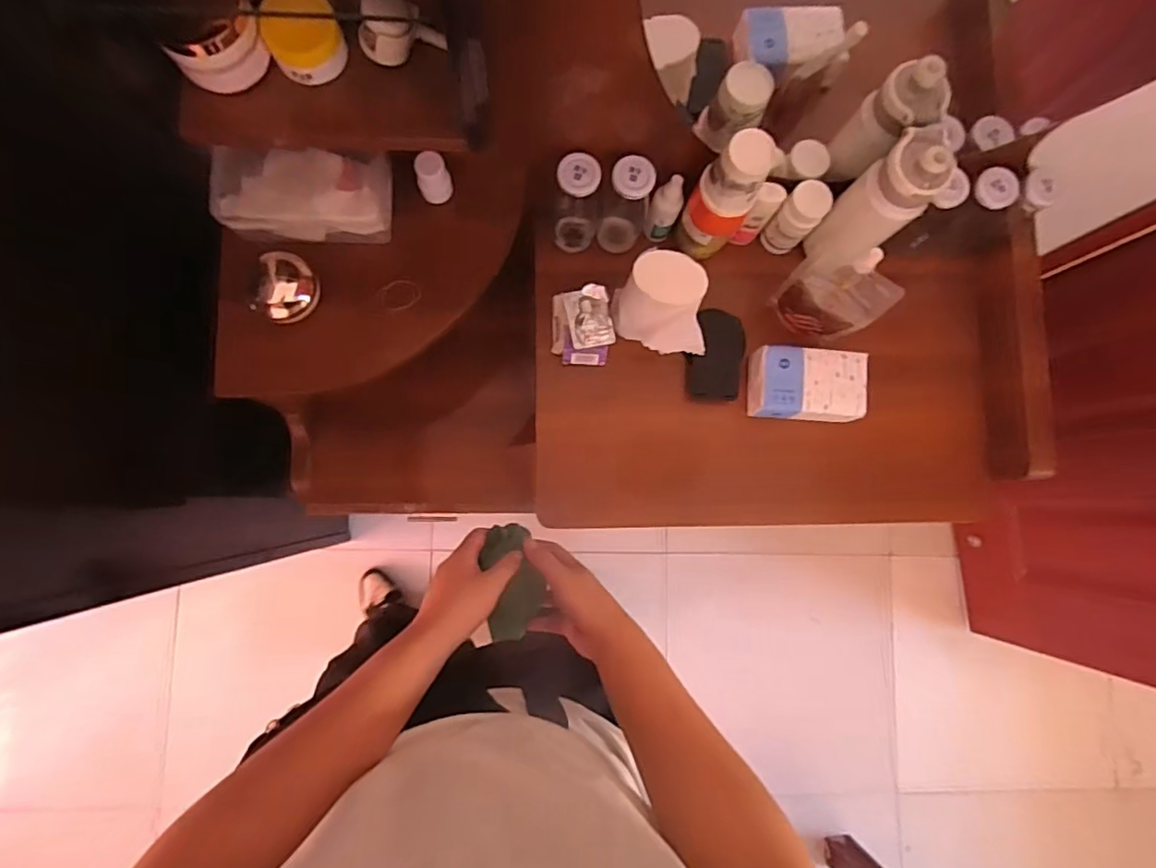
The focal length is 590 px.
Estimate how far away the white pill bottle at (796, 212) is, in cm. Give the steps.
Opposite edges: (824, 183), (769, 253)
Actual size: about 12.2 cm
Size in the image = sqrt((824 - 769)^2 + (253 - 183)^2) = 89 px
Distance = focal length * actual size / size in the image = 590 * 12.2 / 89 = 80.9 cm
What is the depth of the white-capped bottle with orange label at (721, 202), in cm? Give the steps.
Opposite edges: (760, 128), (691, 257)
Actual size: about 17.8 cm
Size in the image = sqrt((760 - 691)^2 + (257 - 128)^2) = 146 px
Distance = focal length * actual size / size in the image = 590 * 17.8 / 146 = 71.9 cm
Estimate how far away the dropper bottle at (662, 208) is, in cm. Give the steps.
Opposite edges: (679, 174), (651, 242)
Actual size: about 9.8 cm
Size in the image = sqrt((679 - 651)^2 + (242 - 174)^2) = 74 px
Distance = focal length * actual size / size in the image = 590 * 9.8 / 74 = 78.1 cm
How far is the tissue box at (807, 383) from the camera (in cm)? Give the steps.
Opposite edges: (747, 380), (867, 388)
Actual size: about 16.6 cm
Size in the image = sqrt((867 - 747)^2 + (388 - 380)^2) = 120 px
Distance = focal length * actual size / size in the image = 590 * 16.6 / 120 = 81.6 cm
